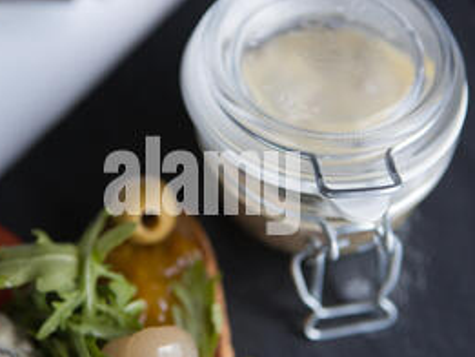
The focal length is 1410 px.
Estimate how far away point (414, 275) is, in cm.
41.9
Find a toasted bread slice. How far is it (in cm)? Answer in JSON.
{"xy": [213, 272], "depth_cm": 39.6}
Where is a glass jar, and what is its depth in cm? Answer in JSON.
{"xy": [328, 117], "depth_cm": 37.9}
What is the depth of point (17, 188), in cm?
43.2
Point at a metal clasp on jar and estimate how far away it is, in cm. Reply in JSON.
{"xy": [348, 310], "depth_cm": 41.4}
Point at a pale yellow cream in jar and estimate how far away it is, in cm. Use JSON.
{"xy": [328, 79], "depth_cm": 38.5}
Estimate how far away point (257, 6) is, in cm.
39.5
